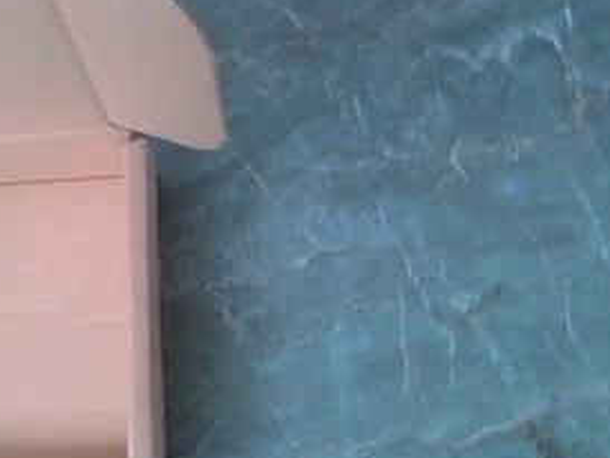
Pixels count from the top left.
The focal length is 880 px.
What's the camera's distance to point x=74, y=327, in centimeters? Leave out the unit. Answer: 26
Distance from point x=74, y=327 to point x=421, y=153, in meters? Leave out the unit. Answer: 0.11
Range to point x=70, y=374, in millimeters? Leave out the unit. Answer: 256
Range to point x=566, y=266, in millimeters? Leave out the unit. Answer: 221
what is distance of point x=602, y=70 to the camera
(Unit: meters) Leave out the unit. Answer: 0.22
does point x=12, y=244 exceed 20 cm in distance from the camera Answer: yes
